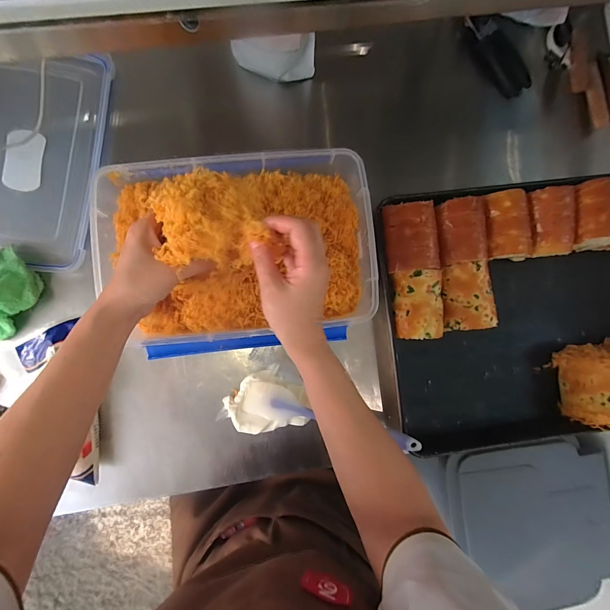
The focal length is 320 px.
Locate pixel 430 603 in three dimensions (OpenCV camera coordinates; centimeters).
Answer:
(7.9, 19.0, 20.2)

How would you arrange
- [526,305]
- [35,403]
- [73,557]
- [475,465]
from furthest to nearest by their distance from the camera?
[73,557] → [475,465] → [526,305] → [35,403]

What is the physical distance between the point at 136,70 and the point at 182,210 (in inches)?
22.31

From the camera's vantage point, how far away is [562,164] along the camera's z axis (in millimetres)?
706

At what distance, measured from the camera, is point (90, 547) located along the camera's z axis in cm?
125.8

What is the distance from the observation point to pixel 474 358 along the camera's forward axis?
0.55 m

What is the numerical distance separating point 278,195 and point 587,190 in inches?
19.27

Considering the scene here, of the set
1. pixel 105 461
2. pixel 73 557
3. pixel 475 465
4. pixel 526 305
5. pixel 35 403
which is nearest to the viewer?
pixel 35 403

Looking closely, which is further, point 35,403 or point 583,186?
point 583,186

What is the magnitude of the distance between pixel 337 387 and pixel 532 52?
750 mm

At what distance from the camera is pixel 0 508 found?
0.757 ft

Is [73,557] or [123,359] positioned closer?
[123,359]

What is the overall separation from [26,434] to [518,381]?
0.65m

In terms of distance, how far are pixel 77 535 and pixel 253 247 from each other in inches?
64.77

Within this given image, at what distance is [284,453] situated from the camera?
513mm

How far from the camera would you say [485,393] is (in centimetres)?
54.2

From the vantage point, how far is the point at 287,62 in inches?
20.30

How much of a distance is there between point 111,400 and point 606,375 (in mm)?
774

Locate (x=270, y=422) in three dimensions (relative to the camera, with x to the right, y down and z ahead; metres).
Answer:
(-0.057, 0.186, 0.496)

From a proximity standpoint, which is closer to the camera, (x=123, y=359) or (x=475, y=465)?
(x=123, y=359)

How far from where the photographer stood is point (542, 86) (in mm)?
636

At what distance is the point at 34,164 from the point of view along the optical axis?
49.6 centimetres

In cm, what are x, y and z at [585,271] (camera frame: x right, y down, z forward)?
(49.4, -5.8, 58.5)
